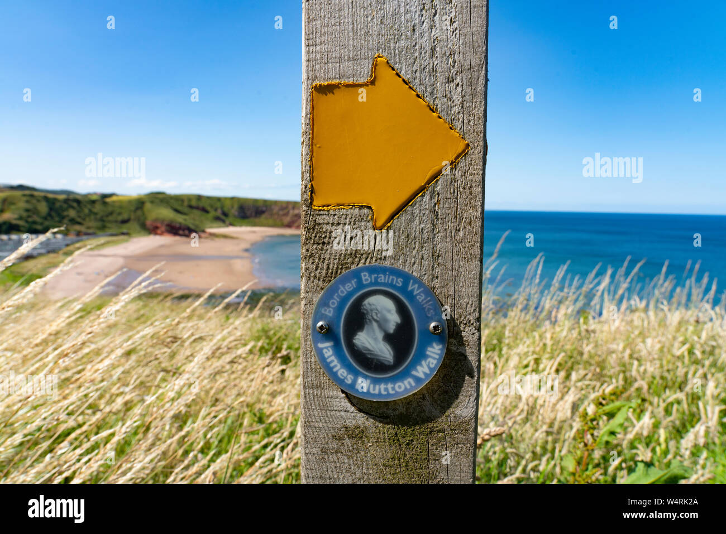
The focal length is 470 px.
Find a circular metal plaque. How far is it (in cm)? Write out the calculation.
Position in the image: (378, 332)
Opposite edges: (332, 282), (425, 383)
Apparent span = sqrt((425 - 332)**2 + (383 - 282)**2) = 137 px
Physical span ~ 9.2 cm
Distance = focal length * physical span / apparent span = 470 * 9.2 / 137 = 31.6 cm
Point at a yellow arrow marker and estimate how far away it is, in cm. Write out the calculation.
Position in the image: (377, 144)
Opposite edges: (310, 159), (452, 128)
Apparent span = sqrt((452 - 310)**2 + (159 - 128)**2) = 145 px
Physical span ~ 9.6 cm
Distance = focal length * physical span / apparent span = 470 * 9.6 / 145 = 31.1 cm
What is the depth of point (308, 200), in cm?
31.2
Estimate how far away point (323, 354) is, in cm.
31.6
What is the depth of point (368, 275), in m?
0.312
